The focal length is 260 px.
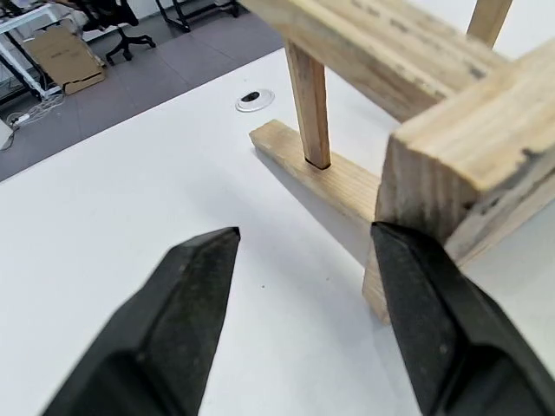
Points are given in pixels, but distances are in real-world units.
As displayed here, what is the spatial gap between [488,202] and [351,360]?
0.13 metres

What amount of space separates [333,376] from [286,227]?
0.12 meters

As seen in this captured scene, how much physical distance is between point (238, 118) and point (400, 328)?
0.35 metres

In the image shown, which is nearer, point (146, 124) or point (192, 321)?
point (192, 321)

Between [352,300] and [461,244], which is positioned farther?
[352,300]

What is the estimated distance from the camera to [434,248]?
0.07 meters

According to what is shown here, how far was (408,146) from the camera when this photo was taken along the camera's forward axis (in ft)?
0.21

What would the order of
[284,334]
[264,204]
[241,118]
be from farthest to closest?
[241,118] → [264,204] → [284,334]

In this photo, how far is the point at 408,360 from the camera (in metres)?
0.07

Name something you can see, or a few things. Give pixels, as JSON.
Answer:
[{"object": "crossbar", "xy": [309, 108]}]

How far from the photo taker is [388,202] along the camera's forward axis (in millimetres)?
81

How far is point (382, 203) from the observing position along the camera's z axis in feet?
0.28

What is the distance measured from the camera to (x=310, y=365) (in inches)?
6.45

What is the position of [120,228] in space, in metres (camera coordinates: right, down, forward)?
(-0.173, 0.006, 0.275)

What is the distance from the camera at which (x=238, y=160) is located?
30.6 centimetres

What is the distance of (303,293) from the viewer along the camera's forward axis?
193mm

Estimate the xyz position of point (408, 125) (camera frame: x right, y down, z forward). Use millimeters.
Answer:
(31, -25, 66)

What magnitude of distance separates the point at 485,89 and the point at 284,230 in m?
0.17
